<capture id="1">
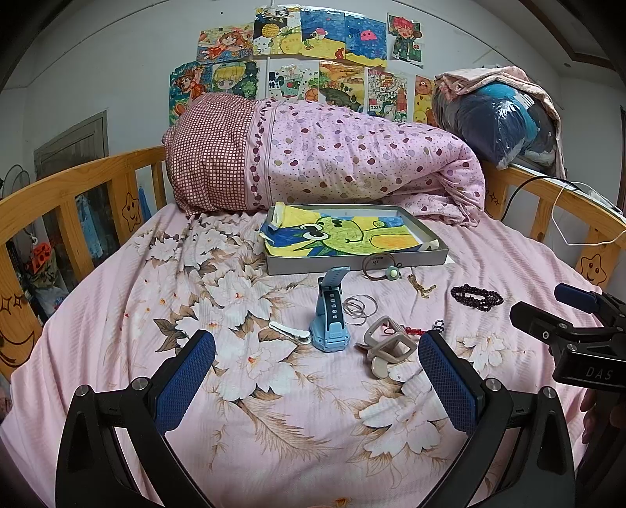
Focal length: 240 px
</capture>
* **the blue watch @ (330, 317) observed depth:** 25 centimeters
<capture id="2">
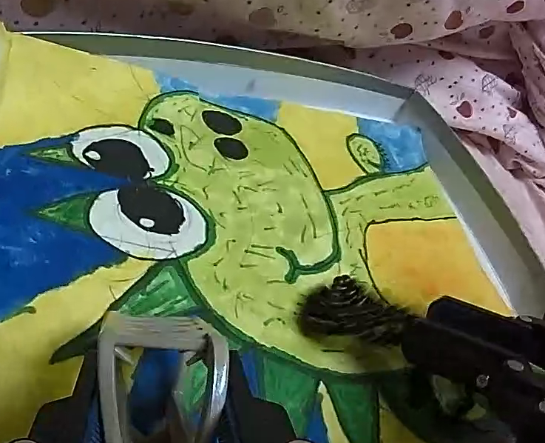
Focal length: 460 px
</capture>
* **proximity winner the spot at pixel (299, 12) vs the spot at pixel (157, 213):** The spot at pixel (157, 213)
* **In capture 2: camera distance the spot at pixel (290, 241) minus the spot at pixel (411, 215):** -7 centimeters
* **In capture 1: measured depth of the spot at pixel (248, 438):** 16 centimeters
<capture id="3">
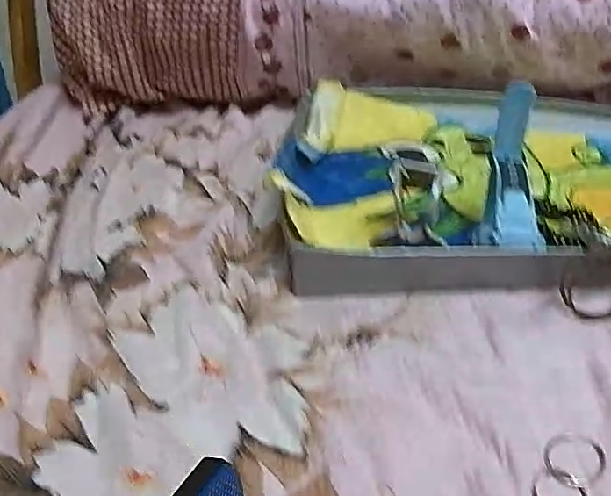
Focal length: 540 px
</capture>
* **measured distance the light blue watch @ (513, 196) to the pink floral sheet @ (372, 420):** 16 centimeters
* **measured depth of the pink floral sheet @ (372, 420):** 23 centimeters
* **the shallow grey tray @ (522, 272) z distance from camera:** 29 centimeters
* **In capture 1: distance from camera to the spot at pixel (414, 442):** 16 centimeters
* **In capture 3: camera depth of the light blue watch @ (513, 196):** 30 centimeters
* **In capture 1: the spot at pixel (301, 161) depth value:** 54 centimeters
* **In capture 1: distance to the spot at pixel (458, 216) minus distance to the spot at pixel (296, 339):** 31 centimeters
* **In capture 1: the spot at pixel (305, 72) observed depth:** 98 centimeters
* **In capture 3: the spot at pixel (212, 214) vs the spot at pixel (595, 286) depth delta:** 8 centimeters
